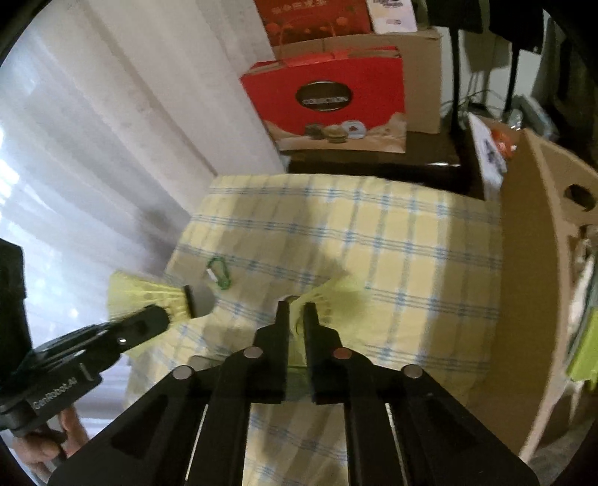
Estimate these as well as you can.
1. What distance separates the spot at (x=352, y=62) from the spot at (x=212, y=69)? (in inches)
9 inches
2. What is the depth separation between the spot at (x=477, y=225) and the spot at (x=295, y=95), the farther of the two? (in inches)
9 inches
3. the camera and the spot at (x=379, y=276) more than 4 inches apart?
yes
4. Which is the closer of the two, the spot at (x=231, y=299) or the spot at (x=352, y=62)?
the spot at (x=231, y=299)
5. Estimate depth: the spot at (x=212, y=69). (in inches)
10 inches
